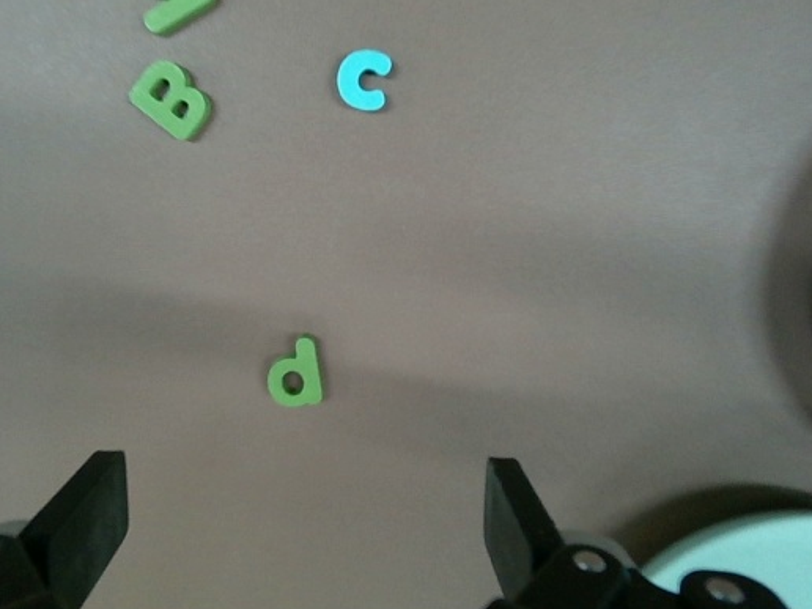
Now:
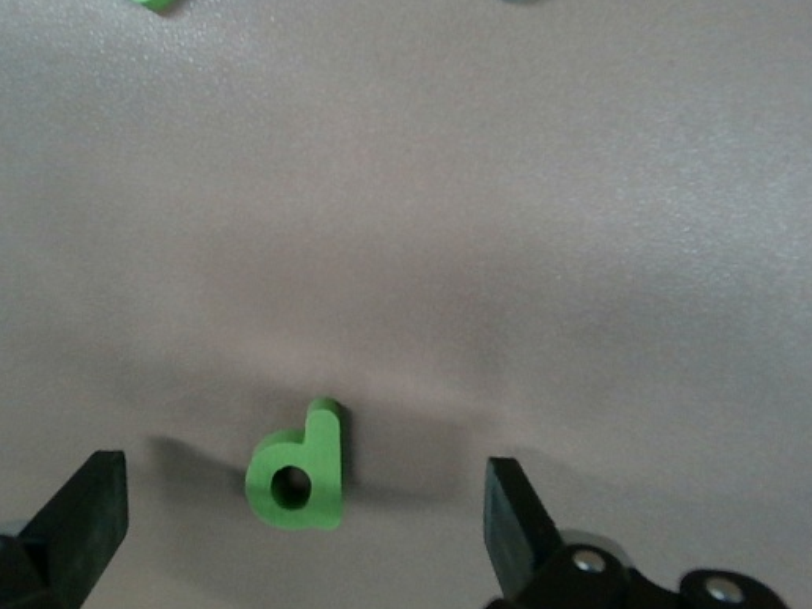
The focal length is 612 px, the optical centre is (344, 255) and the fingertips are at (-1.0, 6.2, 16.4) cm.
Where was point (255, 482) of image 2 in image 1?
[272, 382]
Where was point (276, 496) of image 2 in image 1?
[285, 388]
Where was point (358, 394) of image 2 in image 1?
[322, 327]
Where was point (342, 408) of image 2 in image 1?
[315, 337]
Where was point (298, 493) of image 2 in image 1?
[296, 385]
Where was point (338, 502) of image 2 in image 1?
[319, 387]
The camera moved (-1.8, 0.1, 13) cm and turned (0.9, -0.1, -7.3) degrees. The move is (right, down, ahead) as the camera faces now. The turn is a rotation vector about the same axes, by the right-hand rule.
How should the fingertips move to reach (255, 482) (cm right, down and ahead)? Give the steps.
In image 1: (272, 382)
Lens distortion: small
With the camera's turn undone = (272, 382) rotated by (-0.9, 0.1, 7.3) degrees = (257, 382)
Parallax in y = 382 − 482 = -100 px
Pixels from centre = 382 − 255 = 127 px
Depth = (focal length × move down − pixels from centre × move ahead) / parallax = (612 × 0.1 − 127 × 13) / (-100) = (61.2 − 1651) / (-100) = -1589.8 / (-100) = 15.9 cm
Right of the camera = (x − centre x) × depth / focal length = (255 − 344) × 15.9 / 612 = -2.3 cm
Down from the camera = (y − centre y) × depth / focal length = (482 − 255) × 15.9 / 612 = 5.9 cm
From the fingertips = (right, down, depth) − fingertips = (-2.3, 5.9, 15.9) − (-1.0, 6.2, 16.4) = (-1.3, -0.3, -0.5) cm
Between the fingers? yes
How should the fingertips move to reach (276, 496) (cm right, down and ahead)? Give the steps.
In image 1: (285, 388)
Lens distortion: small
With the camera's turn undone = (285, 388) rotated by (-0.9, 0.1, 7.3) degrees = (269, 390)
Parallax in y = 390 − 496 = -106 px
Pixels from centre = 390 − 255 = 135 px
Depth = (focal length × move down − pixels from centre × move ahead) / parallax = (612 × 0.1 − 135 × 13) / (-106) = (61.2 − 1755) / (-106) = -1693.8 / (-106) = 16.0 cm
Right of the camera = (x − centre x) × depth / focal length = (276 − 344) × 16.0 / 612 = -1.8 cm
Down from the camera = (y − centre y) × depth / focal length = (496 − 255) × 16.0 / 612 = 6.3 cm
From the fingertips = (right, down, depth) − fingertips = (-1.8, 6.3, 16.0) − (-1.0, 6.2, 16.4) = (-0.8, 0.1, -0.4) cm
Between the fingers? yes
